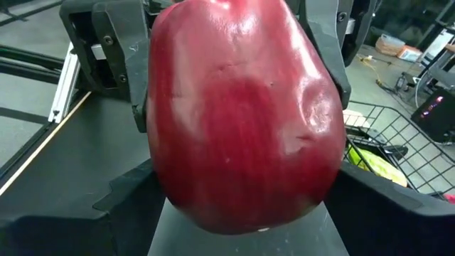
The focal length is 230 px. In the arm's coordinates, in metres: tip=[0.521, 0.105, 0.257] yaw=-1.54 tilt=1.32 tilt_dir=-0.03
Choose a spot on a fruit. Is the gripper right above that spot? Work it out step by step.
Fruit: pixel (242, 121)
Going straight down, the gripper lands at: (249, 165)
Gap right in the image ≈ -0.016 m
Gap up in the image ≈ -0.022 m (as if seen from straight overhead; perspective puts the point's pixel above the landing spot)
Image right, in the arm's axes = (cos(yaw), sin(yaw)) = (cos(-1.54), sin(-1.54)) = (0.031, -1.000)
Image up, in the arm's axes = (-sin(yaw), cos(yaw)) = (1.000, 0.031)
Move = gap right × image right + gap up × image up = -0.016 × (0.031, -1.000) + (-0.022) × (1.000, 0.031) = (-0.022, 0.015) m
Goal = tip + move = (0.521, 0.105) + (-0.022, 0.015) = (0.499, 0.120) m
Length of the move = √((-0.022)² + 0.015²) = 0.027 m
Lined up (within 0.02 m)? 0.027 ≥ 0.02, so no
